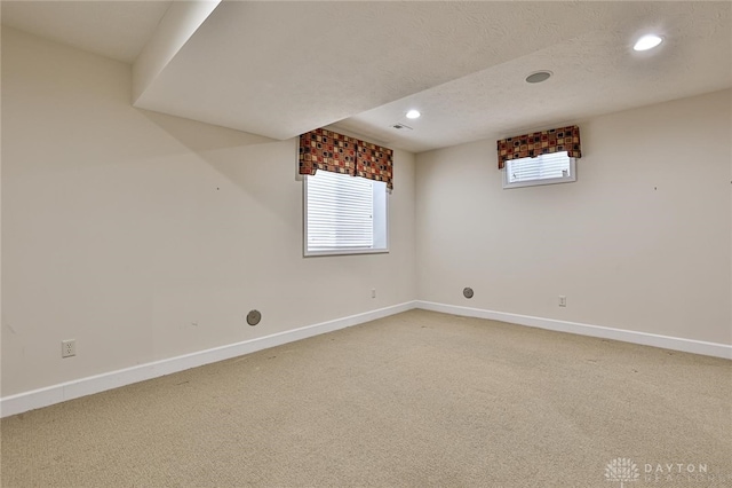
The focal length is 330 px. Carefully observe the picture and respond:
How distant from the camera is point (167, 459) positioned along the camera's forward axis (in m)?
1.66

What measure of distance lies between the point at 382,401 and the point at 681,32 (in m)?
3.04

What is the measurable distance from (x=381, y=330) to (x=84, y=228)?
9.68 feet

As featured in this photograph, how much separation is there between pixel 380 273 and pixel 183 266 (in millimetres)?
2546

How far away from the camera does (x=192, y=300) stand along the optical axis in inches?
114

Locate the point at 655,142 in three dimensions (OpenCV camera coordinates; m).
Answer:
(2.89, -1.01, 3.34)

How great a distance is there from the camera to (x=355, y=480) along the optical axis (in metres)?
1.52

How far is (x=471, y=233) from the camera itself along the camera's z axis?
467 cm

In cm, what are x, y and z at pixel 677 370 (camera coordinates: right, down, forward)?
(254, 103, 273)

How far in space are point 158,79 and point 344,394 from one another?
8.01 ft

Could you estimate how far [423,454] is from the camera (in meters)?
1.70

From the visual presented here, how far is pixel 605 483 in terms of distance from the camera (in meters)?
1.49

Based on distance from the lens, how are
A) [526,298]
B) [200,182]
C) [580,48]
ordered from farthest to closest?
[526,298]
[200,182]
[580,48]

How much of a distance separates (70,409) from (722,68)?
5.29 m

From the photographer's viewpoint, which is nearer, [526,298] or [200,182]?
[200,182]

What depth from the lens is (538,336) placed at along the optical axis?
147 inches

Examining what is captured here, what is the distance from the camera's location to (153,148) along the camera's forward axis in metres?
2.65

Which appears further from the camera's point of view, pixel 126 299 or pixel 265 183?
pixel 265 183

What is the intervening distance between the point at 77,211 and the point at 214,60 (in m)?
1.45

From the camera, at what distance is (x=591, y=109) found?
3.45 meters

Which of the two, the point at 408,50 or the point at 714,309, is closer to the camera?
the point at 408,50

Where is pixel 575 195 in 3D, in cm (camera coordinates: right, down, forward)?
(240, -56, 383)

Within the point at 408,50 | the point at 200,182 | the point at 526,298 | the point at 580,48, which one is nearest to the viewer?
the point at 408,50
